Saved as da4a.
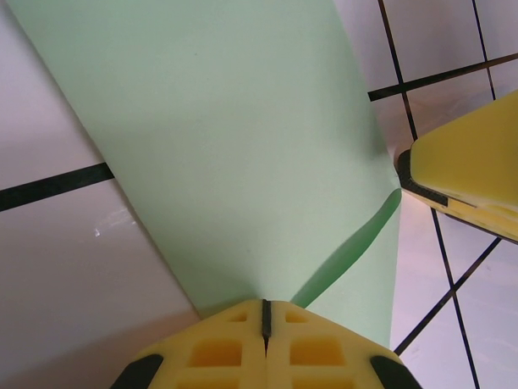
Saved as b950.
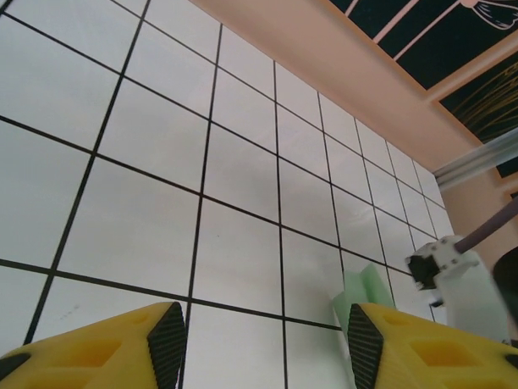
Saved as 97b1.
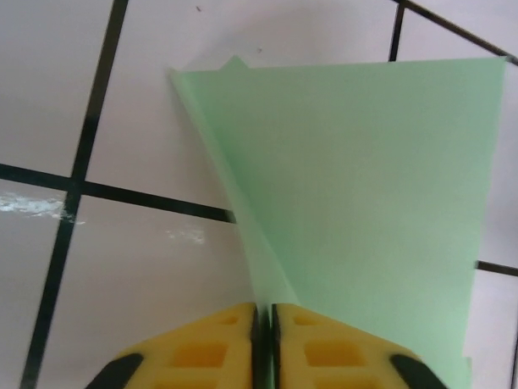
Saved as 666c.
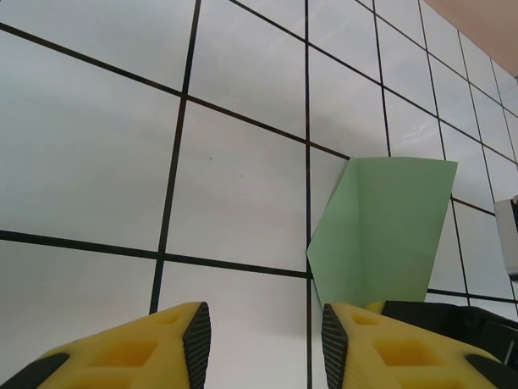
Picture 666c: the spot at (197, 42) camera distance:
0.227 meters
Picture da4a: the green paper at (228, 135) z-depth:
0.096 meters
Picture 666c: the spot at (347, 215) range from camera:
0.260 meters
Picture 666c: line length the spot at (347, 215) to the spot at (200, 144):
0.126 meters
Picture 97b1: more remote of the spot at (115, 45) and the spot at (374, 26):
the spot at (374, 26)
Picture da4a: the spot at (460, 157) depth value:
0.097 meters
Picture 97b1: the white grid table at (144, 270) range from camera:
0.101 meters
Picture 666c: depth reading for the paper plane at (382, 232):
0.258 meters
